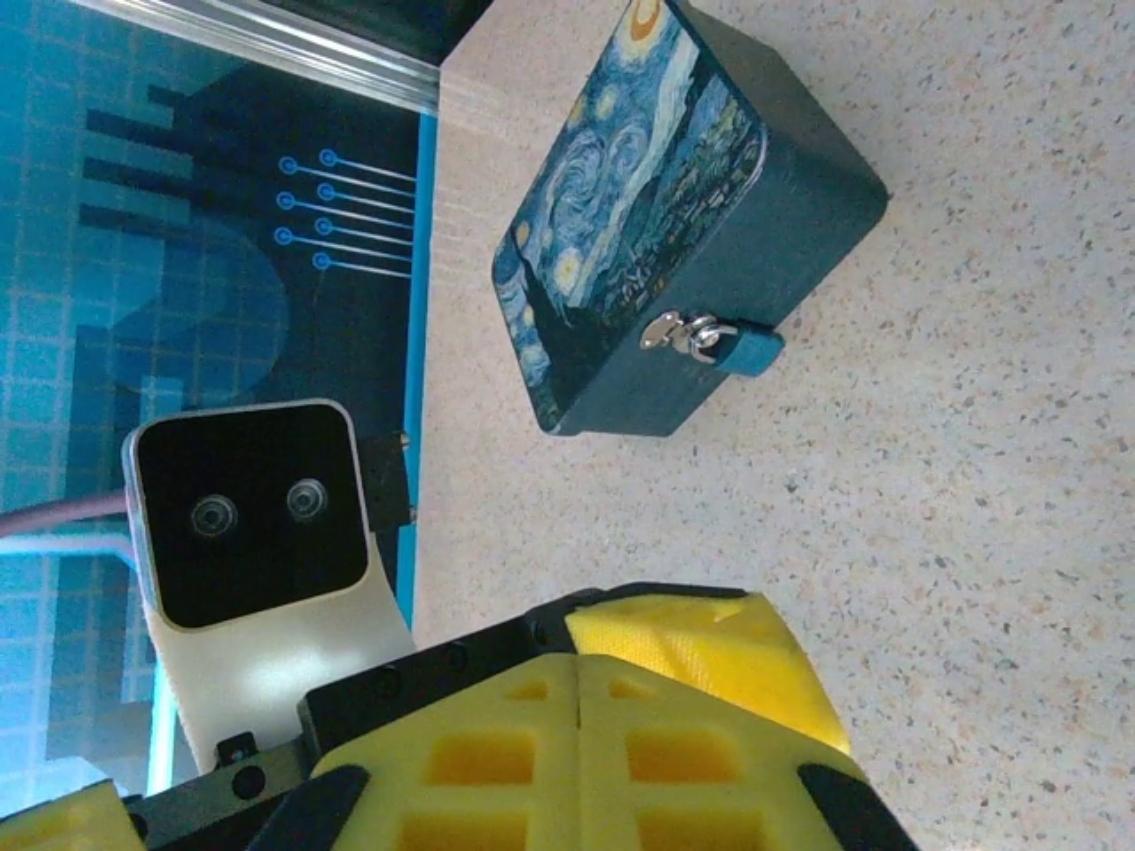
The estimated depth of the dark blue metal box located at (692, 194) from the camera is 26.4 cm.
